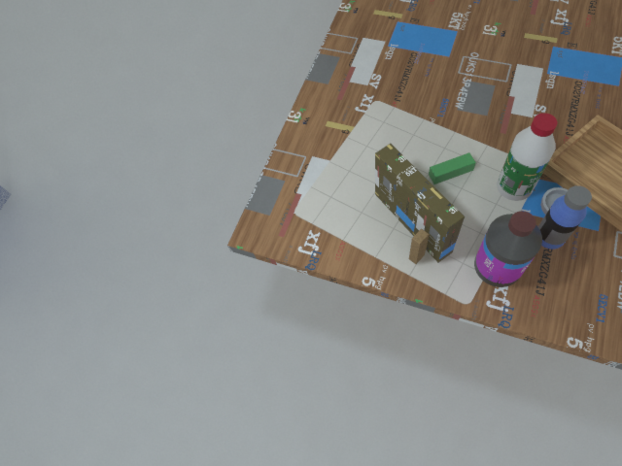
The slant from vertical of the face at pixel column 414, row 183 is 89 deg.
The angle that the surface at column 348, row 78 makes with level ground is 0 deg.
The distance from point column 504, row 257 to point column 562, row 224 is 111 mm.
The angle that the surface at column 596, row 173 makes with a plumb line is 90 deg.
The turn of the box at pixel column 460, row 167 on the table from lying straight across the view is 19 deg.
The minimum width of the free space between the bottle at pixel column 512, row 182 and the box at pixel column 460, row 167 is 41 mm.
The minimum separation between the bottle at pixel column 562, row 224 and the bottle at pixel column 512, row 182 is 48 mm.
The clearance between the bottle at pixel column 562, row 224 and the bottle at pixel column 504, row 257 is 40 mm.
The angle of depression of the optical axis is 63 deg.
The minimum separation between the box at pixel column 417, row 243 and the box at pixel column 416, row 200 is 8 mm.
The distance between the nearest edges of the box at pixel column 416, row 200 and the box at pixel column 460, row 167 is 59 mm.
